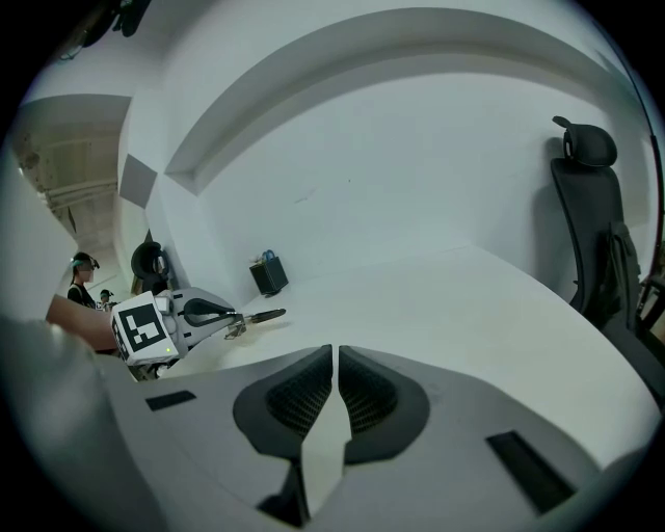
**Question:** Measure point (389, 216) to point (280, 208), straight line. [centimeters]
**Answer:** 40 centimeters

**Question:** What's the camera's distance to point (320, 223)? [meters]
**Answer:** 0.55 meters

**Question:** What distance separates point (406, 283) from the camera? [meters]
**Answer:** 0.36 meters

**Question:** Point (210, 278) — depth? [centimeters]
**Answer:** 73 centimeters

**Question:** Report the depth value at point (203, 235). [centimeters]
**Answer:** 71 centimeters

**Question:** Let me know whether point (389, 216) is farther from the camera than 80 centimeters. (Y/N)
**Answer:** N

